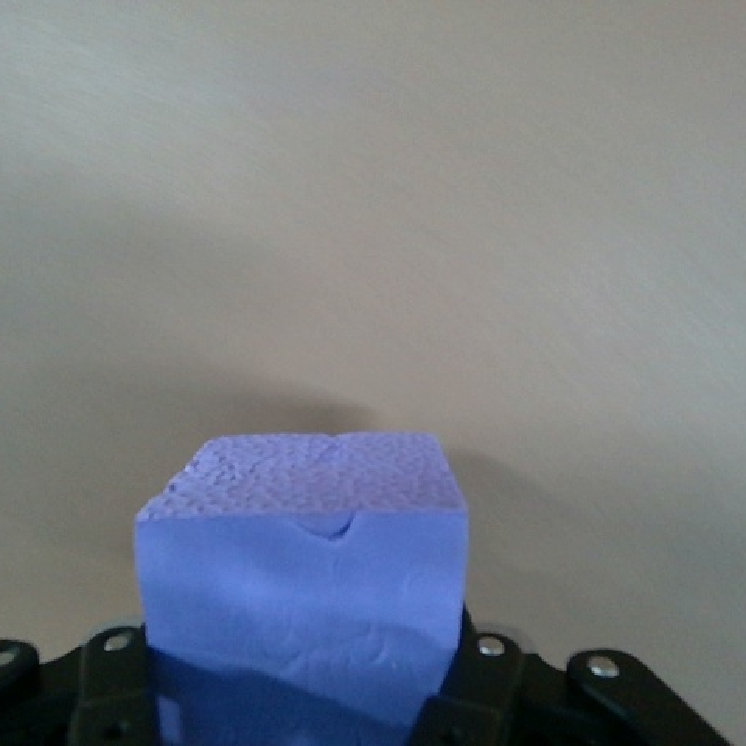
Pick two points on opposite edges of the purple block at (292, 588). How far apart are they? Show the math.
Physical span ≈ 5.8 cm
Edges: (142, 590), (464, 586)
Span in pixels = √((464 - 142)² + (590 - 586)²) = 322 px
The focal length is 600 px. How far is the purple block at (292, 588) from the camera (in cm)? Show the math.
Distance = focal length · physical span / span in pixels = 600 · 5.8 / 322 = 10.8 cm
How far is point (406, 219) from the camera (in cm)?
18.7
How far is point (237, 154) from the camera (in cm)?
18.6
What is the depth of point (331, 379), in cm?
19.5
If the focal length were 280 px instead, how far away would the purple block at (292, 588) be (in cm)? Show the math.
Distance = focal length · physical span / span in pixels = 280 · 5.8 / 322 = 5.0 cm
